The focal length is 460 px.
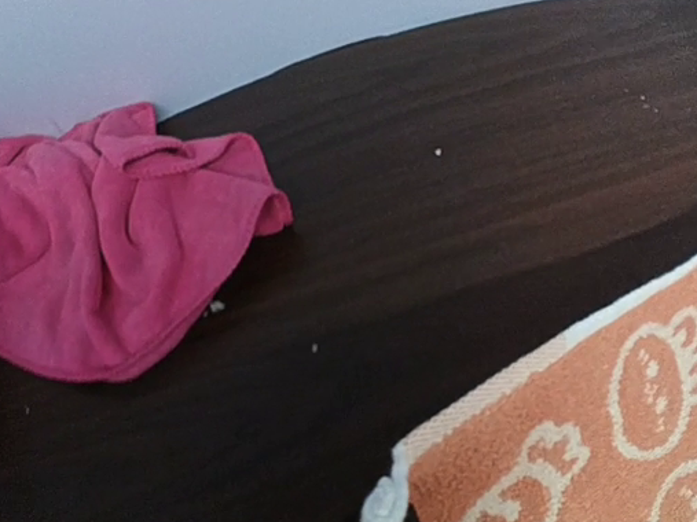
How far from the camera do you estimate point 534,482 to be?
0.132 meters

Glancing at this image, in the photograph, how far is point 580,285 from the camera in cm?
18.2

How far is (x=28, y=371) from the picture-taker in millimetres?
216

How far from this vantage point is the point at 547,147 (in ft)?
0.749

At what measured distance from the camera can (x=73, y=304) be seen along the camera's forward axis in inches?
8.46

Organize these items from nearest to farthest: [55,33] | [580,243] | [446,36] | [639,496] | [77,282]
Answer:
[639,496] < [580,243] < [77,282] < [55,33] < [446,36]

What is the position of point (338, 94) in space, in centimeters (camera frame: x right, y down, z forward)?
(-0.7, -10.7, 28.5)

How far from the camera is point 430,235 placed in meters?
0.211

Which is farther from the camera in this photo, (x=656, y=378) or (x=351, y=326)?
(x=351, y=326)

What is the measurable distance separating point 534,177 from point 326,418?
0.501ft

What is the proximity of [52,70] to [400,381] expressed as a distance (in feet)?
0.972

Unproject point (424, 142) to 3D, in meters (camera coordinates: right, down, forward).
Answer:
(0.041, -0.065, 0.245)

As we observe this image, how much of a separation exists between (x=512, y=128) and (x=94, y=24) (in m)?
0.268

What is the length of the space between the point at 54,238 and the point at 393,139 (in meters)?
0.201

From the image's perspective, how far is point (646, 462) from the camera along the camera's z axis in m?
0.129

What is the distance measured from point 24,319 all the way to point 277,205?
0.168 meters

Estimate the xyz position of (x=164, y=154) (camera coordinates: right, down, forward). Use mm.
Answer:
(-105, -61, 246)

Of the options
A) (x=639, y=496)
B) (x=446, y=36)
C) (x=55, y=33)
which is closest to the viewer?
(x=639, y=496)

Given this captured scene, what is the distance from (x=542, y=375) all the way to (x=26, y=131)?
359 millimetres

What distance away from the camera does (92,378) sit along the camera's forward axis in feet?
0.646

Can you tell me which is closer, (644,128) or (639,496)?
(639,496)

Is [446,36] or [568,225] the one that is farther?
[446,36]

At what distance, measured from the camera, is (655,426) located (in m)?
0.135
